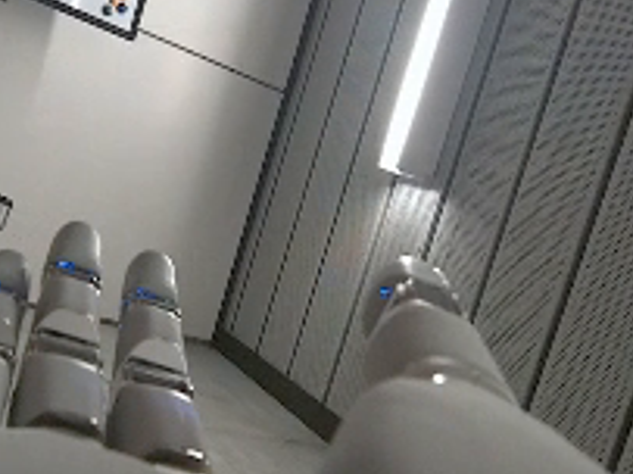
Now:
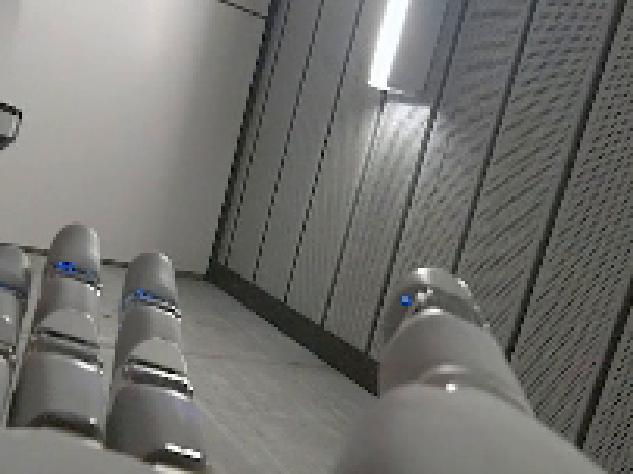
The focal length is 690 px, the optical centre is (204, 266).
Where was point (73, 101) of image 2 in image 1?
[87, 163]
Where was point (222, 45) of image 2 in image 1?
[239, 116]
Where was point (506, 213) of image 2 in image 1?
[512, 307]
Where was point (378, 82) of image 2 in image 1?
[389, 165]
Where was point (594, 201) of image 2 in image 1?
[600, 302]
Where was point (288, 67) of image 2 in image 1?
[301, 142]
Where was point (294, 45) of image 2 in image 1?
[309, 121]
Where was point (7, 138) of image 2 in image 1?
out of view
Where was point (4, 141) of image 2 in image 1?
out of view
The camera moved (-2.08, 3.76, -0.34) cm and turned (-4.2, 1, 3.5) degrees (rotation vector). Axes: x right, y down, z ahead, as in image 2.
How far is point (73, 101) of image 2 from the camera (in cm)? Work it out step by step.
In image 1: (87, 163)
Lens distortion: small, but non-square pixels can throw off triangulation
Depth by eye: about 217.2 cm
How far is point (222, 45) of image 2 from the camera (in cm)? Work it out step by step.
In image 1: (239, 116)
Lens distortion: small, but non-square pixels can throw off triangulation
Depth by eye: about 233.0 cm
